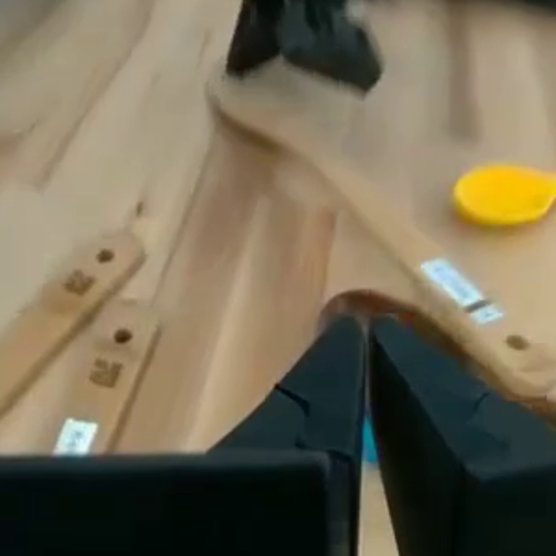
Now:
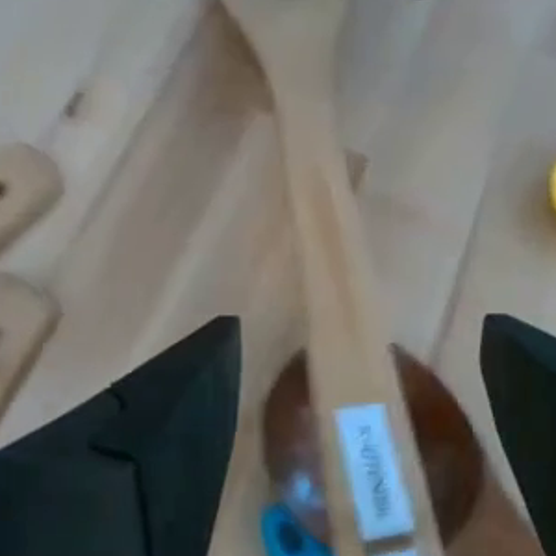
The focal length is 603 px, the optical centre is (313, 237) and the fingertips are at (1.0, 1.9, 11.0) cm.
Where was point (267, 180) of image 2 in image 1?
[277, 229]
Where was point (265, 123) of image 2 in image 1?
[266, 199]
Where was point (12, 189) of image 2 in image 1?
[116, 254]
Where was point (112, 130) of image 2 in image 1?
[167, 219]
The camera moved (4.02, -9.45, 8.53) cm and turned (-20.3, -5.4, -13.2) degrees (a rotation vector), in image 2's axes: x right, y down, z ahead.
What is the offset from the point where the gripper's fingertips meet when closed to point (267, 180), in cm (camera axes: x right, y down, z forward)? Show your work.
Same point in image 1: (277, 229)
Lens distortion: small
With the camera's turn undone = (277, 229) rotated by (20.3, 5.4, 13.2) degrees = (362, 5)
Parallax in y = 5 - 180 = -175 px
Pixels from centre = 5 - 237 = -232 px
Depth = (focal length * move down - pixels from centre * move ahead) / parallax = (603 * (-9.45) - (-232) * 8.53) / (-175) = (-5698.35 - (-1978.96)) / (-175) = -3719.39 / (-175) = 21.3 cm
Right of the camera = (x - centre x) * depth / focal length = (267 - 313) * 21.3 / 603 = -1.6 cm
Down from the camera = (y - centre y) * depth / focal length = (180 - 237) * 21.3 / 603 = -2.0 cm
From the fingertips = (right, down, depth) - fingertips = (-1.6, -2.0, 21.3) - (1.0, 1.9, 11.0) = (-2.6, -3.9, 10.3) cm
Between the fingers? no
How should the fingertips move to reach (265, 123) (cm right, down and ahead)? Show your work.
Same point in image 1: (266, 199)
Lens distortion: small
With the camera's turn undone = (266, 199) rotated by (20.3, 5.4, 13.2) degrees = (358, -32)
Parallax in y = -32 - 123 = -155 px
Pixels from centre = -32 - 237 = -269 px
Depth = (focal length * move down - pixels from centre * move ahead) / parallax = (603 * (-9.45) - (-269) * 8.53) / (-155) = (-5698.35 - (-2294.57)) / (-155) = -3403.78 / (-155) = 22.0 cm
Right of the camera = (x - centre x) * depth / focal length = (265 - 313) * 22.0 / 603 = -1.8 cm
Down from the camera = (y - centre y) * depth / focal length = (123 - 237) * 22.0 / 603 = -4.2 cm
From the fingertips = (right, down, depth) - fingertips = (-1.8, -4.2, 22.0) - (1.0, 1.9, 11.0) = (-2.8, -6.1, 11.0) cm
Between the fingers? no
